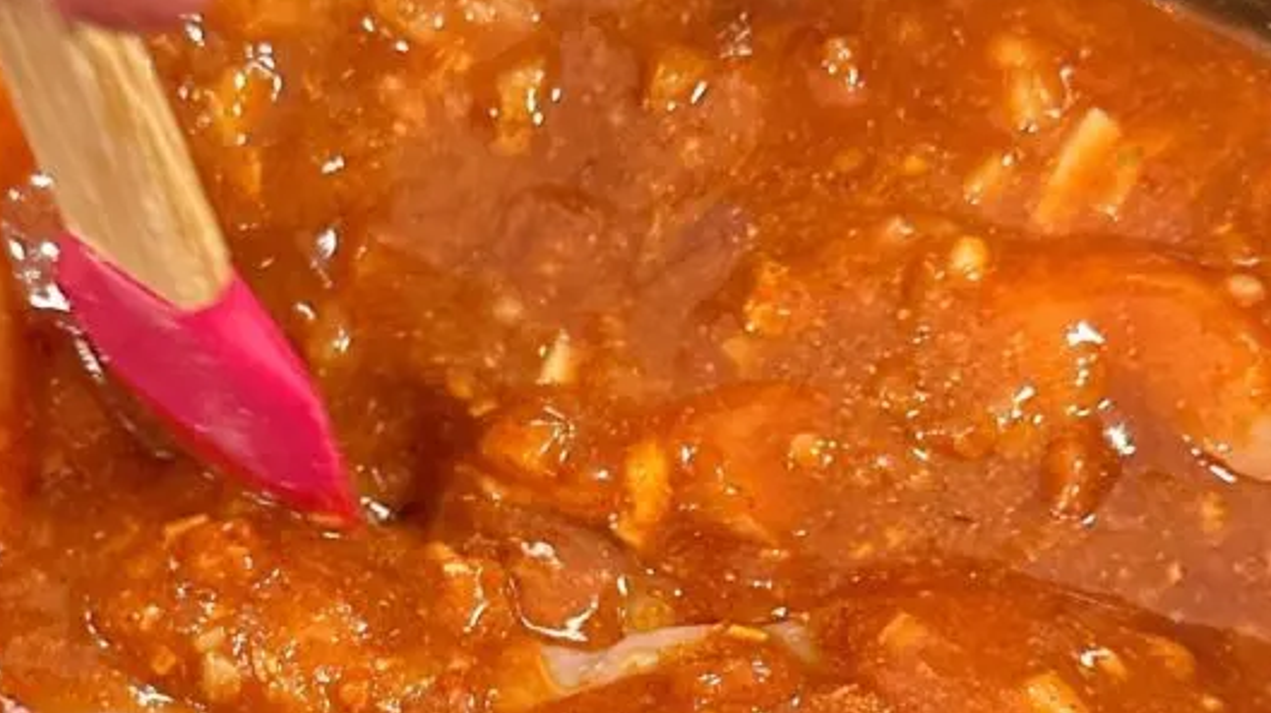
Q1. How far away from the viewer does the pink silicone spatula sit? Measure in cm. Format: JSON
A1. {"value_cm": 32.5}

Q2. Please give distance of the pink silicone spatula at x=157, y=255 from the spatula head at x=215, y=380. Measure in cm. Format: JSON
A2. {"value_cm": 2.5}

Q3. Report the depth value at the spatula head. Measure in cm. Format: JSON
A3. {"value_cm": 34.7}

